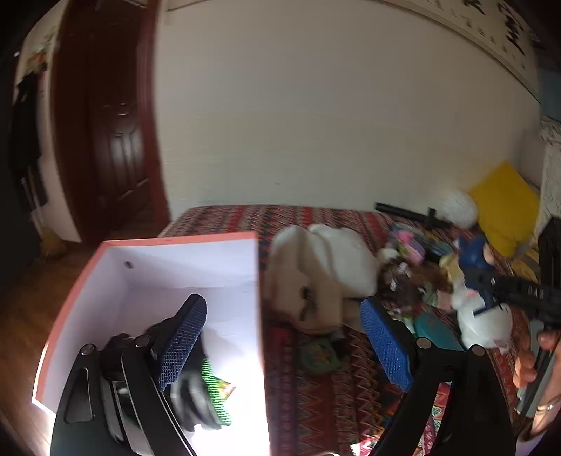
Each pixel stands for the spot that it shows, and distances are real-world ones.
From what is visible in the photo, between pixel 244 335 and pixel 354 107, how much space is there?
2.360 ft

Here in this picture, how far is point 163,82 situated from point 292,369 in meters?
0.952

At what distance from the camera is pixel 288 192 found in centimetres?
79.5

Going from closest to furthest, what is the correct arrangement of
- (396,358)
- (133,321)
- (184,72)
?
1. (396,358)
2. (133,321)
3. (184,72)

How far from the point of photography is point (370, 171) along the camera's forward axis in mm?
717

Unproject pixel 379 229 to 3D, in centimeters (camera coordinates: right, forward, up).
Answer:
(31.9, 65.2, 3.0)

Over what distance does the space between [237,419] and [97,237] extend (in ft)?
5.342

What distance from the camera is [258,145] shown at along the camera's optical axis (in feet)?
2.312

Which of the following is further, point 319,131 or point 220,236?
point 319,131

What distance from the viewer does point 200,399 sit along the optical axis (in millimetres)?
207

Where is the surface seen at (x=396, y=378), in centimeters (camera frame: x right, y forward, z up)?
(4.6, 6.4, -5.6)

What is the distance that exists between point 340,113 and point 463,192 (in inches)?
23.51

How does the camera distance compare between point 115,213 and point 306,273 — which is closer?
point 306,273

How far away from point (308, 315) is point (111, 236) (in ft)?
5.399

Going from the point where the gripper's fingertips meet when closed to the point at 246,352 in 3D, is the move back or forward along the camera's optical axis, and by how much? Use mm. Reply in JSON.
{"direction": "forward", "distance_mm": 174}

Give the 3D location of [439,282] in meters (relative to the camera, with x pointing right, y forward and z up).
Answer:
(0.369, 0.401, -0.102)

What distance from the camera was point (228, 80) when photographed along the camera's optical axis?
1.886ft

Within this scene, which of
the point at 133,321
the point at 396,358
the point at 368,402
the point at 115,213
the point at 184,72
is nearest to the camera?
the point at 396,358

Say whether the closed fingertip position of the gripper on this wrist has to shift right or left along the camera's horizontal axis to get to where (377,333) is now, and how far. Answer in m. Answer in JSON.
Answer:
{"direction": "right", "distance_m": 0.046}

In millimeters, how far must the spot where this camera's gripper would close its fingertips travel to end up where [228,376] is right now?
231

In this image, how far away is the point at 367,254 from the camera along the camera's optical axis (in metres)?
0.401

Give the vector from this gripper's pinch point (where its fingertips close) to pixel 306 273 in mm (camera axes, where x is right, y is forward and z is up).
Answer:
(47, 256, -28)

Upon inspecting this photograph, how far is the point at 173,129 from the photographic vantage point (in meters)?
0.681

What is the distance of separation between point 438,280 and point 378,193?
17.50 inches

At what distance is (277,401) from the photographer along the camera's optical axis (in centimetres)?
24.1

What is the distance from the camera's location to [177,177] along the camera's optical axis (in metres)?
0.793

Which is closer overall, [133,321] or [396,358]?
[396,358]
